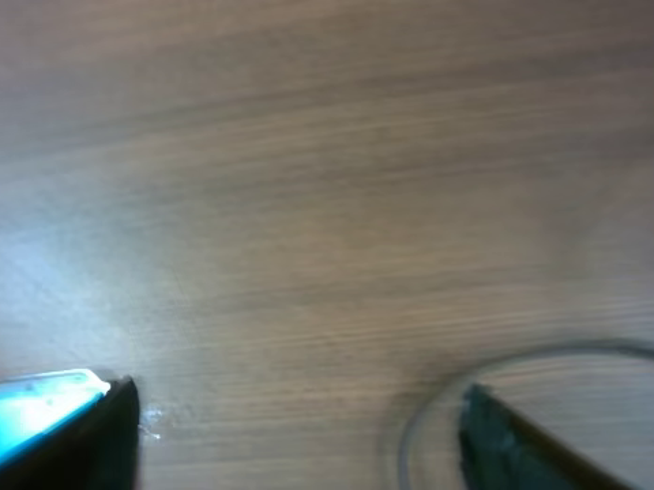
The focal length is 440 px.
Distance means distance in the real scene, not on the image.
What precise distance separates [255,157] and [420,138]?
3.29 inches

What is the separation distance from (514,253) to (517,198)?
27mm

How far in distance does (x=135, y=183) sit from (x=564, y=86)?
22.3 cm

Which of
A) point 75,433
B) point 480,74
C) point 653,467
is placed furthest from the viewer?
point 480,74

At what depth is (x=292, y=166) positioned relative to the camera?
0.224 metres

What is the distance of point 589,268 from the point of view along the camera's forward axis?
0.687 feet

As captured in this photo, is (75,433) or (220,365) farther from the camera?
(220,365)

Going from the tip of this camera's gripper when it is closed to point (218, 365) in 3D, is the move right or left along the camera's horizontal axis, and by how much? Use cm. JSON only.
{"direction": "left", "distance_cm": 4.5}

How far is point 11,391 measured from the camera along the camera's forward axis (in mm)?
208

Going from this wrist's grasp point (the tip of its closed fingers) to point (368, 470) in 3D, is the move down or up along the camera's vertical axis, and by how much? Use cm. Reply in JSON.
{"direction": "down", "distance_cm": 6.5}

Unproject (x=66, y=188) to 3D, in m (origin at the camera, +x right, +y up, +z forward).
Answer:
(-0.140, 0.030, 0.227)

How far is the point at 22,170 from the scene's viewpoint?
230mm

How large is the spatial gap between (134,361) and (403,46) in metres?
0.210

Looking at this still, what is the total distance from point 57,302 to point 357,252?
153 millimetres

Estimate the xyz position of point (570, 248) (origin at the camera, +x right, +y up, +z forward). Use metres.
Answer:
(0.112, -0.002, 0.211)

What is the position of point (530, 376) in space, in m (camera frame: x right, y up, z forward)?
(0.090, -0.059, 0.202)

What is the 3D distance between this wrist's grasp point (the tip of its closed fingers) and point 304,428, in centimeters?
11.7

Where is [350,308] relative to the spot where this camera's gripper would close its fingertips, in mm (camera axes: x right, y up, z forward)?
(17, 5, 115)

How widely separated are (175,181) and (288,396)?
0.122 metres

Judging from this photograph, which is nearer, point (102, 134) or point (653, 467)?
point (653, 467)

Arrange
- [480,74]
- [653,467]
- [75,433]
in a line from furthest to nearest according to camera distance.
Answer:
[480,74] → [653,467] → [75,433]

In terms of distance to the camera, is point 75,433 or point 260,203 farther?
point 260,203

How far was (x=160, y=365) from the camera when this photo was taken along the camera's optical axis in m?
0.208

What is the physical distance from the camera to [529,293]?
20.8 cm

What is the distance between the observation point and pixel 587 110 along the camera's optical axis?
0.732 ft

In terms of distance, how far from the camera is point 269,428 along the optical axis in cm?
20.2

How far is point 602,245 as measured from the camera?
0.692ft
